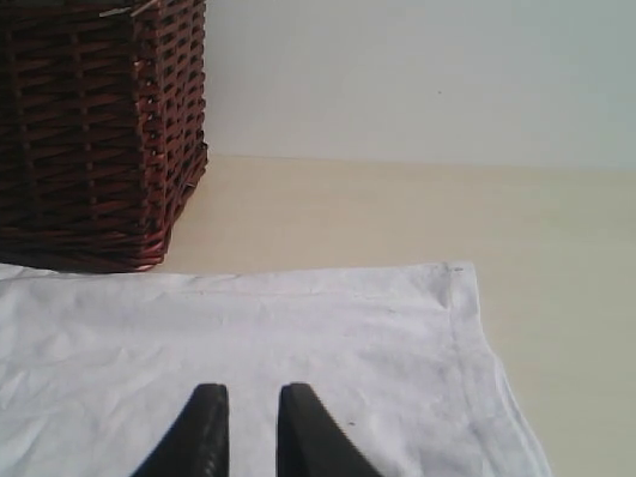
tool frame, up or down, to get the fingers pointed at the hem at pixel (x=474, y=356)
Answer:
down
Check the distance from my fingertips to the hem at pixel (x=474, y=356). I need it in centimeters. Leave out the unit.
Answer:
30.8
